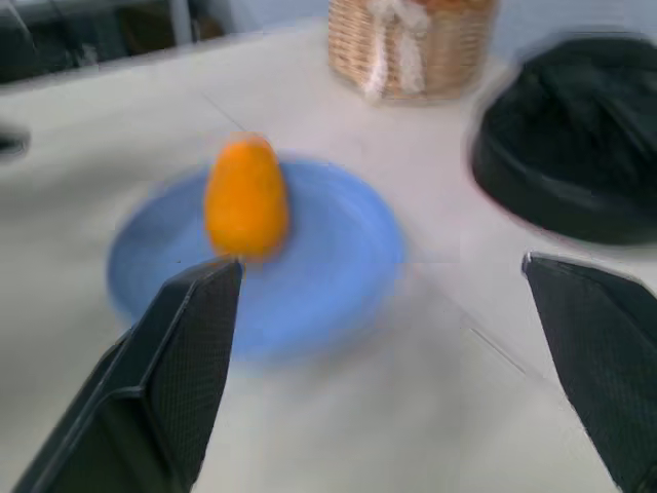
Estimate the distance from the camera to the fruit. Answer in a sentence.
From where the picture was taken, the fruit is about 259 millimetres away.
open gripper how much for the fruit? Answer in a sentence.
The fruit measures 55 millimetres across.
